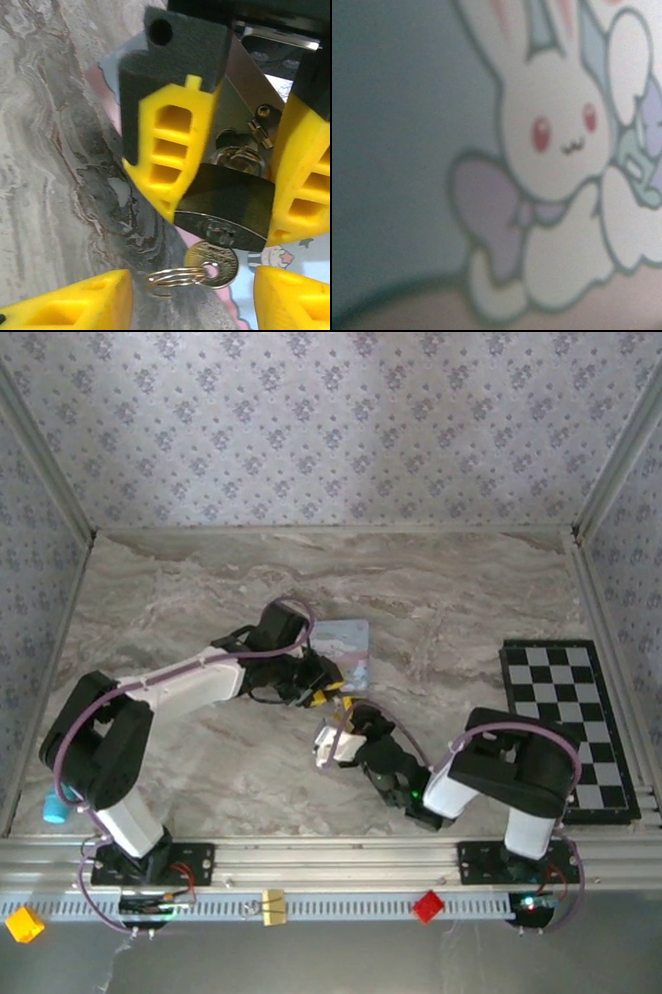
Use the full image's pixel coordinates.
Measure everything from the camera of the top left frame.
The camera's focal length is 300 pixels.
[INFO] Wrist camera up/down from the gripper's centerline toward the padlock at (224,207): up
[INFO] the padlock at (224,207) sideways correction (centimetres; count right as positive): +1
